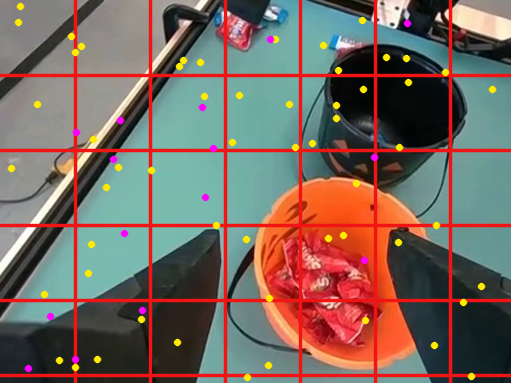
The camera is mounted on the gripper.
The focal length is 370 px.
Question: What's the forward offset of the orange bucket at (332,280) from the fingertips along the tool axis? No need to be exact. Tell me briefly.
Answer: Around 10in to go.

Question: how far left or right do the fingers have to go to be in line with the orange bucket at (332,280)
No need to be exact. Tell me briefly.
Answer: Close to 2in to the right.

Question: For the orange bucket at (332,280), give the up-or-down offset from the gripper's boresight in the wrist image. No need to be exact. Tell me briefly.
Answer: 8in down relative to the gripper axis.

